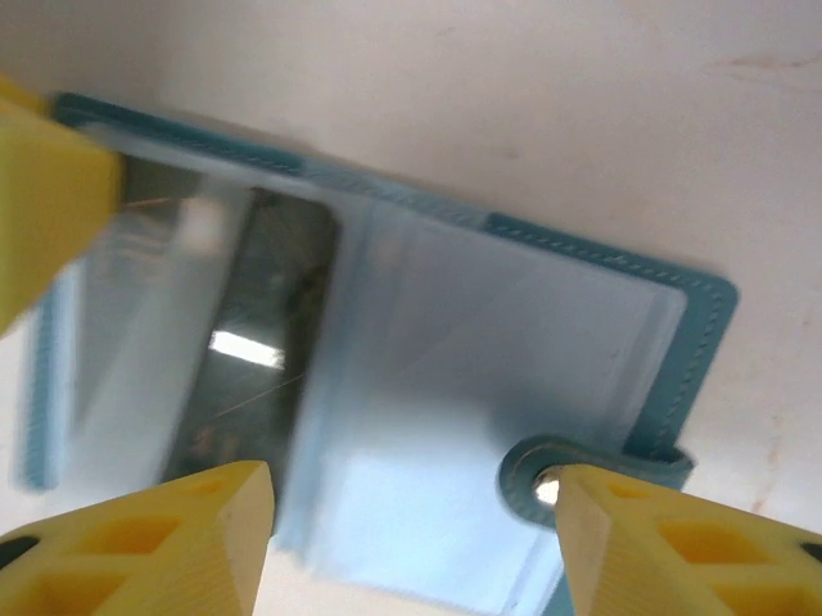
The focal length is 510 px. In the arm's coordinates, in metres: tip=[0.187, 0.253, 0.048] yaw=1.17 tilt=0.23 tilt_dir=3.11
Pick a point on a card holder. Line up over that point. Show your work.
Card holder: pixel (424, 347)
Going straight down, the gripper lands at: (425, 414)
Offset right in the image ≈ -0.001 m
Offset up in the image ≈ 0.017 m
Image right, in the arm's axes = (cos(yaw), sin(yaw)) = (cos(1.17), sin(1.17)) = (0.390, 0.921)
Image up, in the arm's axes = (-sin(yaw), cos(yaw)) = (-0.921, 0.390)
Move = offset right × image right + offset up × image up = -0.001 × (0.390, 0.921) + 0.017 × (-0.921, 0.390) = (-0.016, 0.006) m
Goal = tip + move = (0.187, 0.253) + (-0.016, 0.006) = (0.171, 0.259) m
Distance to move = √((-0.016)² + 0.006²) = 0.017 m
Already lined up (within 0.02 m)? 0.017 < 0.02, so yes
